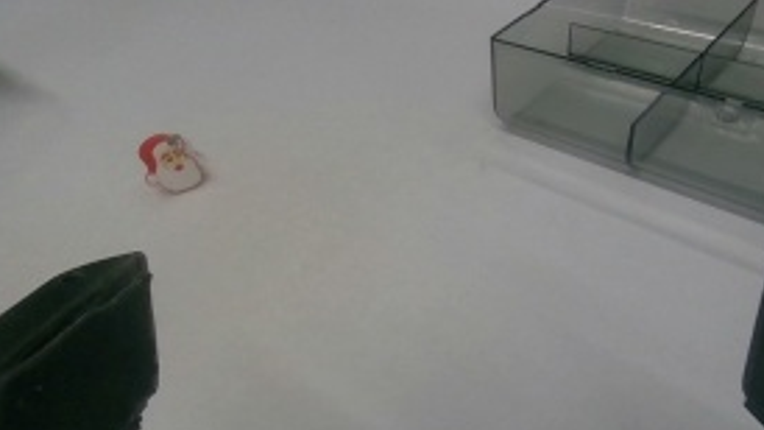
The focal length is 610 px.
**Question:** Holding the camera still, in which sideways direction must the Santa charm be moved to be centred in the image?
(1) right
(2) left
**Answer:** (1)

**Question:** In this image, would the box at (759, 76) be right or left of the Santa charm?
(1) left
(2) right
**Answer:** (2)

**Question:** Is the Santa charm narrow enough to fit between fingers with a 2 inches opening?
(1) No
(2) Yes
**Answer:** (2)

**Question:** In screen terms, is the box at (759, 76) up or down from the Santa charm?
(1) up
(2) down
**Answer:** (1)

